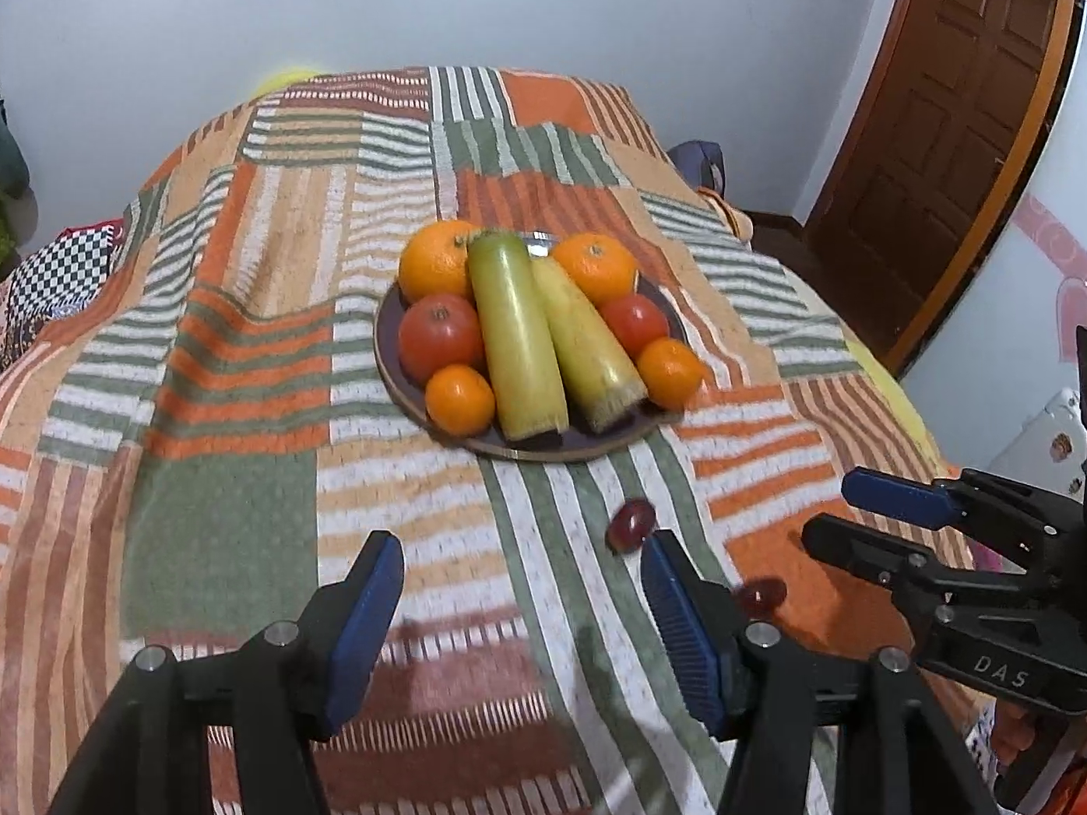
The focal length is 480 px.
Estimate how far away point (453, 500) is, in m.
0.22
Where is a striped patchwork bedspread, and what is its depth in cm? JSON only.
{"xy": [192, 451], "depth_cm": 21.2}
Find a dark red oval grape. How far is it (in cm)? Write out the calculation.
Position in the image: (633, 521)
Opposite edges: (612, 549), (649, 502)
Span in the image = sqrt((649 - 612)^2 + (549 - 502)^2) = 60 px
Actual span ≈ 2.8 cm
Distance = focal length * actual span / span in the image = 480 * 2.8 / 60 = 22.4 cm
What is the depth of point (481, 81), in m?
0.53
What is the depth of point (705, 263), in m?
0.40
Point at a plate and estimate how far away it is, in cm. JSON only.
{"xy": [577, 444], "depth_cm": 24.1}
